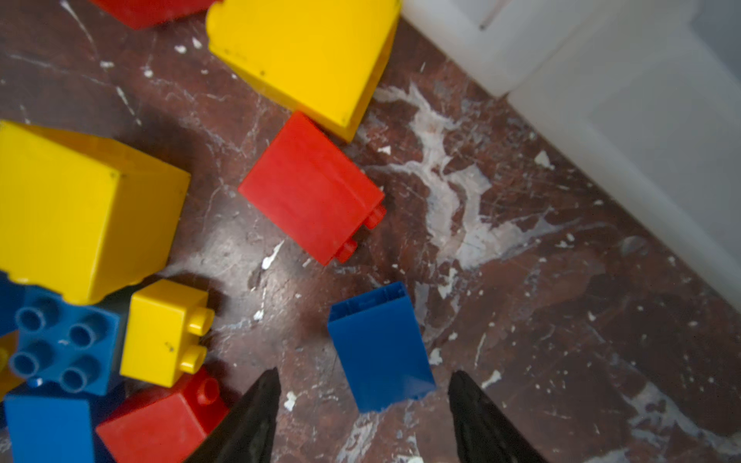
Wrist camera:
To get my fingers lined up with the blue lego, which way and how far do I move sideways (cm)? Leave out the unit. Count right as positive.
0.6
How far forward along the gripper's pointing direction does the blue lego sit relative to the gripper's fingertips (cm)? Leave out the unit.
0.6
